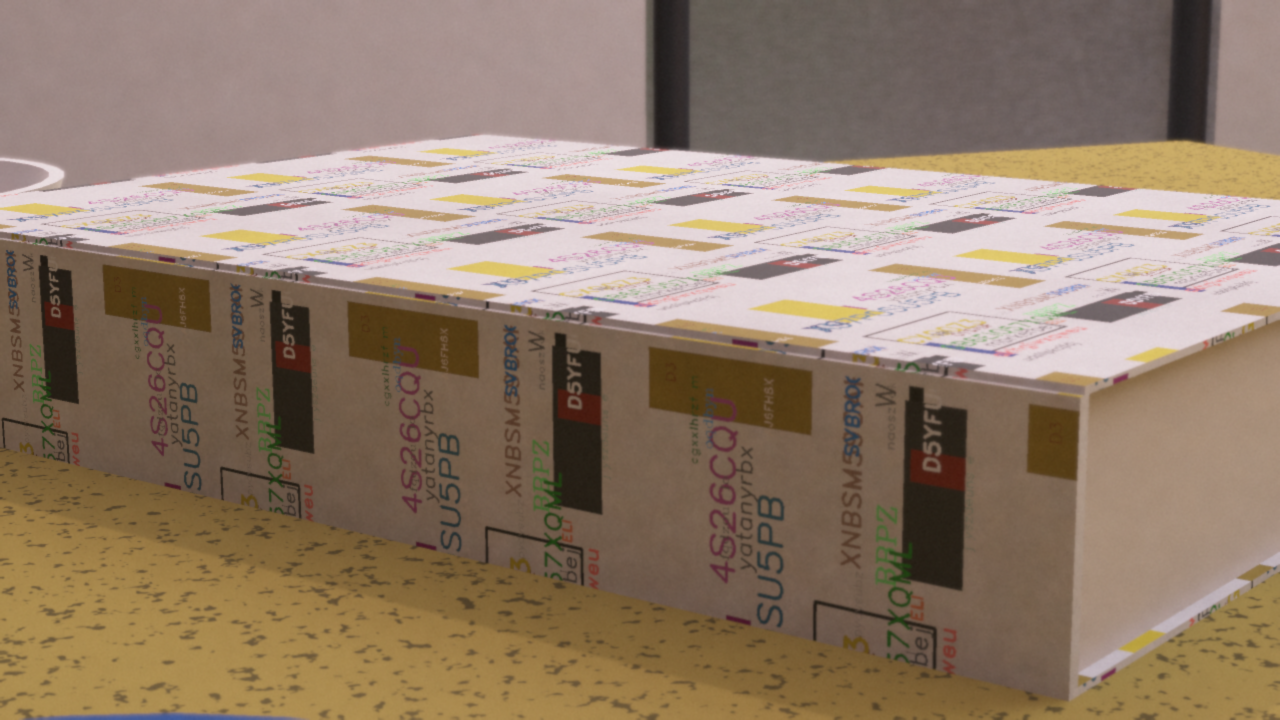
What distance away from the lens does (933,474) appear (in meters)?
0.239

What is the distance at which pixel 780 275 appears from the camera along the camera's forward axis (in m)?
0.294

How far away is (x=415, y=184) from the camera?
38.9 cm

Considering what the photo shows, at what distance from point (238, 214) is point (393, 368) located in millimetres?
77

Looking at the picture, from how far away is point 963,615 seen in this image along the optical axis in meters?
0.240

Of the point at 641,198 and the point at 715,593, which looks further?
the point at 641,198

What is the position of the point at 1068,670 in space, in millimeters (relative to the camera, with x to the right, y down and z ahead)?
(45, 33, 233)

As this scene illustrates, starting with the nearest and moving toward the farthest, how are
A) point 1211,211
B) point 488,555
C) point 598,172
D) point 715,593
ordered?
1. point 715,593
2. point 488,555
3. point 1211,211
4. point 598,172

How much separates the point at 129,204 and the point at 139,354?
0.176ft

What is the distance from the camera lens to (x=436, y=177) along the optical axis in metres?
0.398

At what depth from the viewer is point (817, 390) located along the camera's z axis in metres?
0.247

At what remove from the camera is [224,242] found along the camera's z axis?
0.325 metres

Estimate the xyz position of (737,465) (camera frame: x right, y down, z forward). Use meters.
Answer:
(0.011, 0.012, 0.256)

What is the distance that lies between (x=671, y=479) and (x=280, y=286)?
0.068 meters

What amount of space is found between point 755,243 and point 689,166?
0.307 ft

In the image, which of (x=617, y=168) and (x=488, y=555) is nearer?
(x=488, y=555)

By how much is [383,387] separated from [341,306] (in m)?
0.012

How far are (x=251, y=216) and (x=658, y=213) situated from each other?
0.213ft

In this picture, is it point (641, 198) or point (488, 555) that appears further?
point (641, 198)

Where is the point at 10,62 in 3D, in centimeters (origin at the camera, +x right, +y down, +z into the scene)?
(-93.1, -44.0, 325.8)

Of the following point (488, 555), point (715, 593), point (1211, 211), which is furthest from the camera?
point (1211, 211)

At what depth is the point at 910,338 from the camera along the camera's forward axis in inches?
9.93

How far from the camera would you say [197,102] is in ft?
10.525
